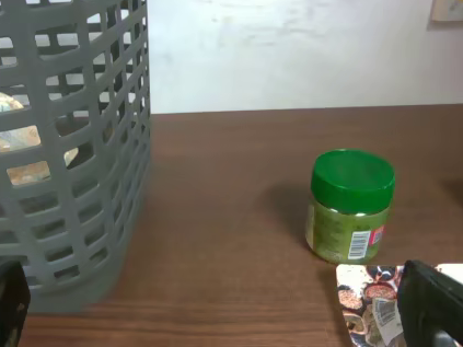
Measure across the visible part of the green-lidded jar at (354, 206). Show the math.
Real size: about 6.0 cm
Edges: (311, 201), (388, 211)
Size in the image = sqrt((388 - 311)^2 + (211 - 201)^2) = 78 px
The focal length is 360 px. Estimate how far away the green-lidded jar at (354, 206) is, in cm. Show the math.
Distance from the camera = focal length * real size / size in the image = 360 * 6.0 / 78 = 27.7 cm
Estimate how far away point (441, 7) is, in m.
0.53
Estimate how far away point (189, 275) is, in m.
0.31
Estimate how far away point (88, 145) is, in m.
0.24
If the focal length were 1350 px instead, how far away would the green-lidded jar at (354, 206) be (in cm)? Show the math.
Distance from the camera = focal length * real size / size in the image = 1350 * 6.0 / 78 = 103.8 cm
